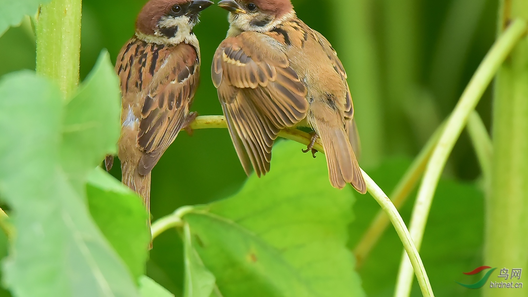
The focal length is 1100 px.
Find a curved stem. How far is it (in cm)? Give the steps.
Pixel: (370, 188)
Opposite edges: (190, 127), (418, 251)
Apparent size = sqrt((418 - 190)^2 + (251 - 127)^2) = 260 px
Real size ≈ 12.5 cm
Depth = focal length * real size / apparent size = 1100 * 12.5 / 260 = 52.9 cm
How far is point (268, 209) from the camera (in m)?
0.594
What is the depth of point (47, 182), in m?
0.425
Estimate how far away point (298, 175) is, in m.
0.596
